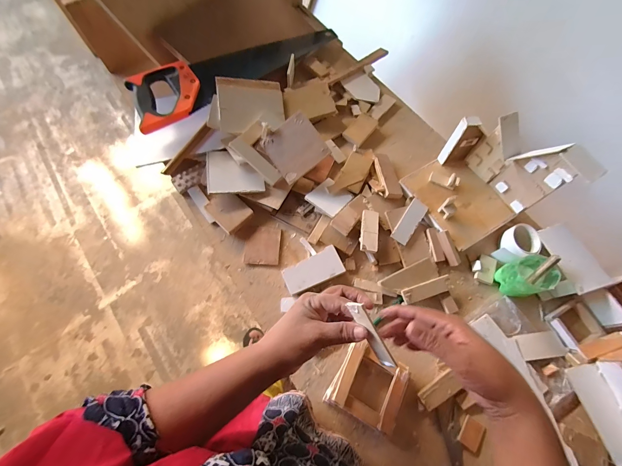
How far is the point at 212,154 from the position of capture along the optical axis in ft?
1.805

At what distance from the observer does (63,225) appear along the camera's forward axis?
1.422 meters

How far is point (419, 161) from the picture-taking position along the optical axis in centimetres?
59.6

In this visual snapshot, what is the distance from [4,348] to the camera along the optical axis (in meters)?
1.219

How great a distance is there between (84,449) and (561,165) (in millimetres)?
659

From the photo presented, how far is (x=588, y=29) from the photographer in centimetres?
76.4

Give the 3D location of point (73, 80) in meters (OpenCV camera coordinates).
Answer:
(-1.395, -0.895, 1.671)

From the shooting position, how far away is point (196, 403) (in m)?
0.300

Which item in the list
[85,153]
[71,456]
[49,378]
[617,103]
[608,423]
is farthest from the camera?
[85,153]

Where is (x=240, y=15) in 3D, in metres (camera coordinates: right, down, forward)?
(-0.151, -0.470, 0.611)

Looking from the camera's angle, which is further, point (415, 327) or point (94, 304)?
point (94, 304)

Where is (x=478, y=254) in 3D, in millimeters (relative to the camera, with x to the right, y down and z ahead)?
(307, 39, 519)

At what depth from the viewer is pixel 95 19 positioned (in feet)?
1.778

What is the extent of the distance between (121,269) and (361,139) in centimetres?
129.5

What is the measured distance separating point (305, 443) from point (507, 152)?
0.533 meters

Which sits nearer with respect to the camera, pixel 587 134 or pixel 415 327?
pixel 415 327

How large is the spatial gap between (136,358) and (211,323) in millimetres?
332

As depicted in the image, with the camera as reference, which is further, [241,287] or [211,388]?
[241,287]

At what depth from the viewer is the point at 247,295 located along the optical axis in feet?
1.600

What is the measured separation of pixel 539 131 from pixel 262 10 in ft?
2.920

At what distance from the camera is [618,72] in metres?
0.724

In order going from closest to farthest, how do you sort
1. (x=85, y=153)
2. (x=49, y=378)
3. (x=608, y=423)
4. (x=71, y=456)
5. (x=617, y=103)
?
(x=71, y=456) → (x=608, y=423) → (x=617, y=103) → (x=49, y=378) → (x=85, y=153)

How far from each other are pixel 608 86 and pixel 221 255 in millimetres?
1058
